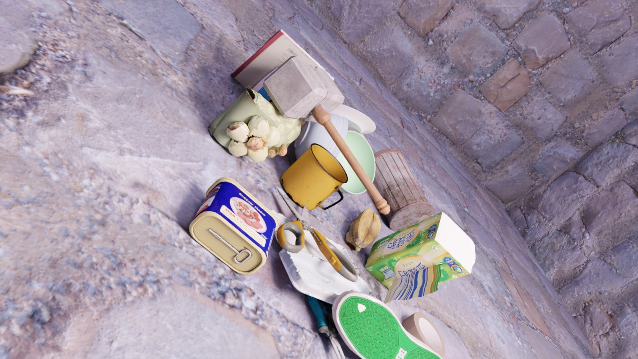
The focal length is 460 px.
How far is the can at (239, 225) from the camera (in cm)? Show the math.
Edge pixels: (202, 202), (267, 254)
Real span ≈ 11.6 cm
Span in pixels = √((267 - 202)² + (254 - 202)²) = 83 px
Distance from the camera = focal length · real span / span in pixels = 460 · 11.6 / 83 = 64.3 cm
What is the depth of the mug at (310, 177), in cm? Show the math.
Edge pixels: (295, 161), (338, 203)
Real span ≈ 11.7 cm
Span in pixels = √((338 - 295)² + (203 - 161)²) = 60 px
Distance from the camera = focal length · real span / span in pixels = 460 · 11.7 / 60 = 89.7 cm
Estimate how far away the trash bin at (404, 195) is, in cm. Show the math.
Edge pixels: (383, 150), (412, 224)
Real span ≈ 21.9 cm
Span in pixels = √((412 - 383)² + (224 - 150)²) = 79 px
Distance from the camera = focal length · real span / span in pixels = 460 · 21.9 / 79 = 127.5 cm
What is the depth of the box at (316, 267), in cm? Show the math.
Edge pixels: (304, 235), (372, 294)
Real span ≈ 15.0 cm
Span in pixels = √((372 - 304)² + (294 - 235)²) = 90 px
Distance from the camera = focal length · real span / span in pixels = 460 · 15.0 / 90 = 76.7 cm
